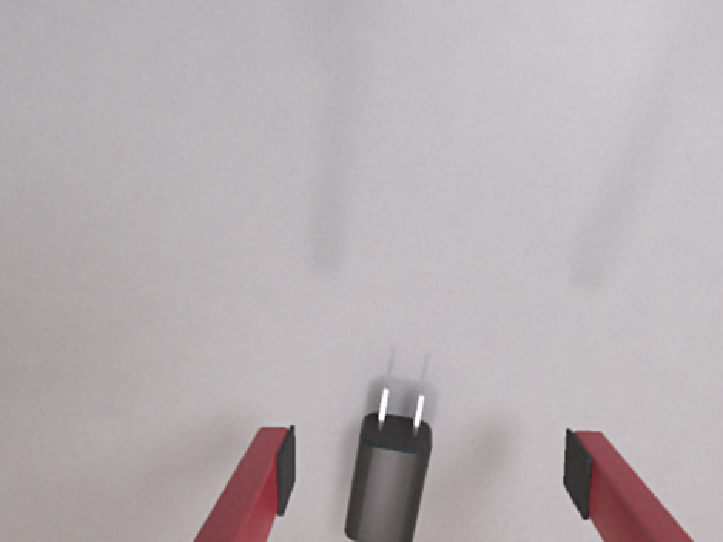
Along where the gripper points, the separation between its tips and the plug at column 389, row 478 is 0.037 meters.
Along where the gripper points, the separation between its tips and the spot at column 56, row 481 is 0.072 meters.
Along where the gripper points, the separation between its tips and the spot at column 236, row 88 is 0.048 meters.
The TCP must translate sideways to align with the plug at column 389, row 478, by 0.012 meters left.
Aiming the tool tip at the spot at column 236, row 88 without moving forward requires 0.063 meters left and 0.107 meters up.
